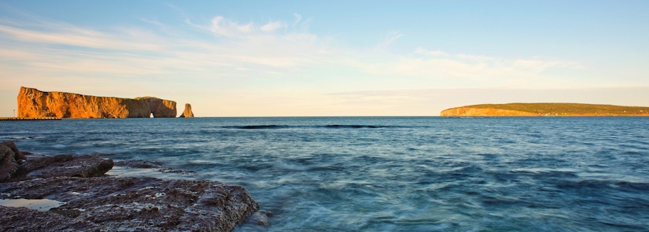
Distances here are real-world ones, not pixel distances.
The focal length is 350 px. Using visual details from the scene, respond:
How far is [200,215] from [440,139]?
2541 cm

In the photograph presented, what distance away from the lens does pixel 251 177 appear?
35.7ft

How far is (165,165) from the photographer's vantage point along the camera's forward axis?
13120 millimetres

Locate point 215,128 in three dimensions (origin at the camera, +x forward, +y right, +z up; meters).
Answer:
(60.51, -18.78, -2.12)

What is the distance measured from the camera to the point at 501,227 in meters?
6.02

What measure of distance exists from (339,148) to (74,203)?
52.6 ft

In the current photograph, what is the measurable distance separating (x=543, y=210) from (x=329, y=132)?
3658 cm

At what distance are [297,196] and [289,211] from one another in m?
1.33

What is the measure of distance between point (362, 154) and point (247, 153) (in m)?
5.97

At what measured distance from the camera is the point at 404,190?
8.85m

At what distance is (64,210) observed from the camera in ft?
16.9

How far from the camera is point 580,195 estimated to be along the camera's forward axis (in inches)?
326

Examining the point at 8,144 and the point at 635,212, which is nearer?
the point at 635,212

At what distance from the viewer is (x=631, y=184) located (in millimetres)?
9377

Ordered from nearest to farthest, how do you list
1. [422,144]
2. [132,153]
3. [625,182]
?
[625,182], [132,153], [422,144]

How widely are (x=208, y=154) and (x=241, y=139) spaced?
11.9m

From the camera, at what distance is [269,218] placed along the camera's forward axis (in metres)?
6.39

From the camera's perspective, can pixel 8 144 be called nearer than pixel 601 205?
No

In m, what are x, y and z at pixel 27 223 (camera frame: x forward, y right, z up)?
(4.45, -3.75, -1.35)

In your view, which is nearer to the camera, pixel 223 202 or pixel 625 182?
pixel 223 202

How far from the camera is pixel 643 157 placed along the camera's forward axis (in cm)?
1513

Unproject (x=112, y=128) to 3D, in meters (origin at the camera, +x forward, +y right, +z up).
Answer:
(55.76, -33.74, -1.95)

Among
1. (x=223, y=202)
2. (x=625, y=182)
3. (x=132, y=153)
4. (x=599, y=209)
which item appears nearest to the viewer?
(x=223, y=202)
